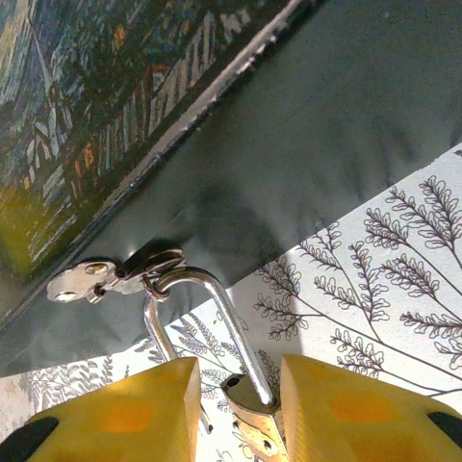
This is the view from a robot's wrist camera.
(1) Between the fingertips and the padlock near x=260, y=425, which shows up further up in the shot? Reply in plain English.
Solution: The fingertips are further up in the shot.
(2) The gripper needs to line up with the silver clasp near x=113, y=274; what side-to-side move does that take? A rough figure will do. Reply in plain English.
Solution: Should be 0.03 m to the left.
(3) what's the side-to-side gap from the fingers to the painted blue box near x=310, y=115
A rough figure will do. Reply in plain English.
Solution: It's 0.01 m to the right.
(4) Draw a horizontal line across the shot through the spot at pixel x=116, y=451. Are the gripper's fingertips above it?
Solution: Yes.
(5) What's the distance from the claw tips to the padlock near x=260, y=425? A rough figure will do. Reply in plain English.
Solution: About 0.05 m straight-line.
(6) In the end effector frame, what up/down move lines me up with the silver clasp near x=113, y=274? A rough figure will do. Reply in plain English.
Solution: Approximately 0.02 m up.
